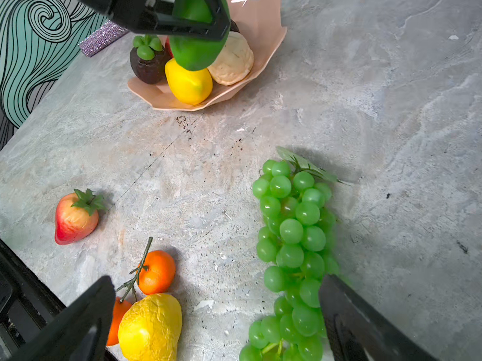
1. What's the remaining forward stroke to the lemon at (149, 332)? In inches, please. Digits only.
1.7
2. The dark purple fruit at (149, 69) vs the fruit bowl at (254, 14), closer to tool tip?
dark purple fruit
3. Where is the lemon at (149, 332) vertically relative to where my hand is pointing, in the wrist camera image? In inches, please. Digits only. Use signs: + is down.
4.5
